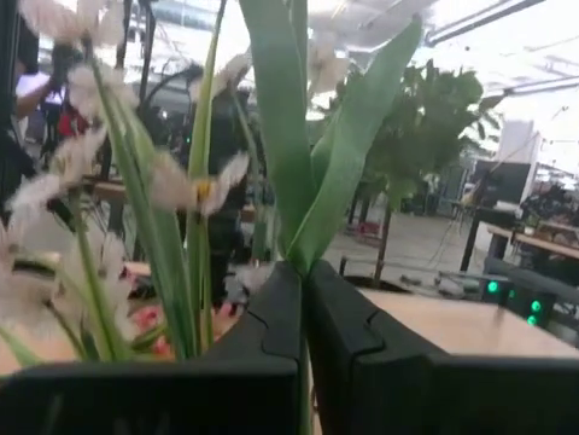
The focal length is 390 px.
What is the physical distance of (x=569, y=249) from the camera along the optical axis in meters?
3.188

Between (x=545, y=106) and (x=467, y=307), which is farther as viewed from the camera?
(x=545, y=106)

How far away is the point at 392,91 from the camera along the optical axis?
0.398 ft

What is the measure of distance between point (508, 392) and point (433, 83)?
1.715 ft

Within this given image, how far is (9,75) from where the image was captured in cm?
53.8

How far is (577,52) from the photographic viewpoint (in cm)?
362.8

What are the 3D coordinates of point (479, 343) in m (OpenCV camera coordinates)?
(0.160, 0.106, 0.340)

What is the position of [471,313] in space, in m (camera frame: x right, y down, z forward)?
(0.190, 0.101, 0.422)

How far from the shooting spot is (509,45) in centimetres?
377.8

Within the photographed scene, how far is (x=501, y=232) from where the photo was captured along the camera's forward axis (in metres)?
3.674

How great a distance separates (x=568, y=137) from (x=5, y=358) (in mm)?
4355

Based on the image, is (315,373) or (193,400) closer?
(193,400)

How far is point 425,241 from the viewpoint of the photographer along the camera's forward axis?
166.05 inches

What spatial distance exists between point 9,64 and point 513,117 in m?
4.194

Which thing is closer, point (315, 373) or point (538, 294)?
point (315, 373)

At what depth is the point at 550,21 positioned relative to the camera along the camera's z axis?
361.8cm

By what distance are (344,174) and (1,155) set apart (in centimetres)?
63.0
